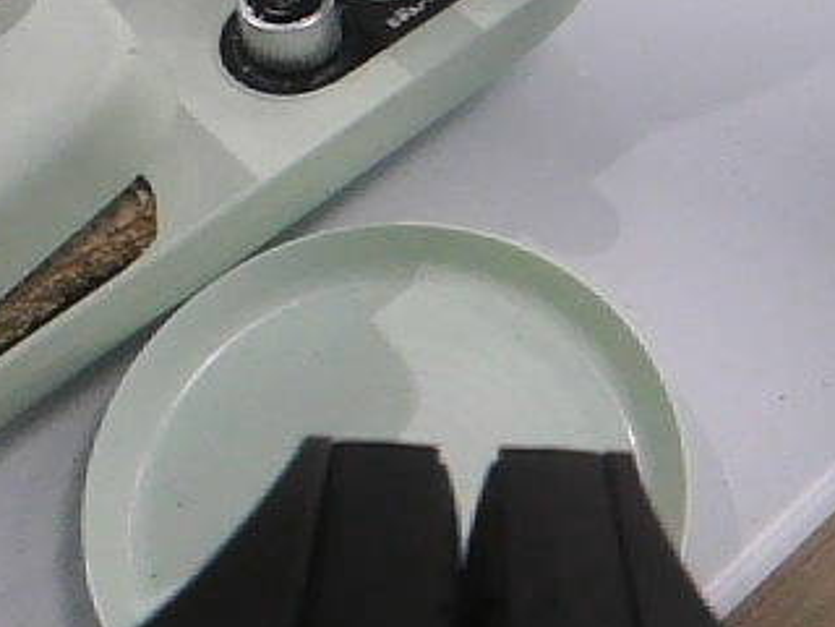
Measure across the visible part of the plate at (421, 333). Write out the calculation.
Actual size ≈ 17.7 cm
Edges: (93, 459), (651, 361)
Size in pixels = √((651 − 93)² + (459 − 361)²) = 567 px
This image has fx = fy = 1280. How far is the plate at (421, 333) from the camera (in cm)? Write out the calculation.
Distance from the camera = focal length × actual size / size in pixels = 1280 × 17.7 / 567 = 40.0 cm
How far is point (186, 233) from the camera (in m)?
0.40
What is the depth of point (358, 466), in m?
0.11
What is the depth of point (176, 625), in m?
0.08
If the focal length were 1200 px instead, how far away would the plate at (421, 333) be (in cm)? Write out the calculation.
Distance from the camera = focal length × actual size / size in pixels = 1200 × 17.7 / 567 = 37.5 cm
